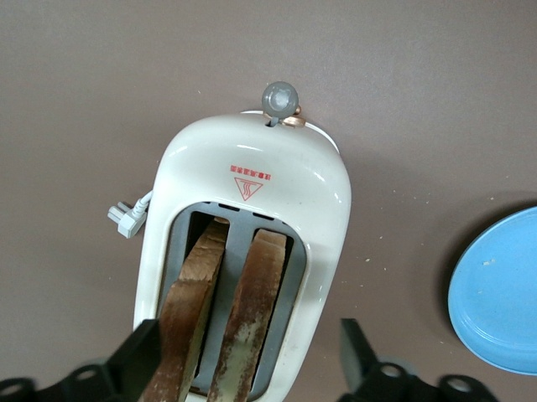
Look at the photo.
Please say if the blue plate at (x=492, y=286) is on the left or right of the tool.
right
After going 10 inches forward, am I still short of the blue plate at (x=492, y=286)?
no
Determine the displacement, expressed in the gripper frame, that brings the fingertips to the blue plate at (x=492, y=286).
right 9.9 inches; down 1.7 inches; forward 7.2 inches
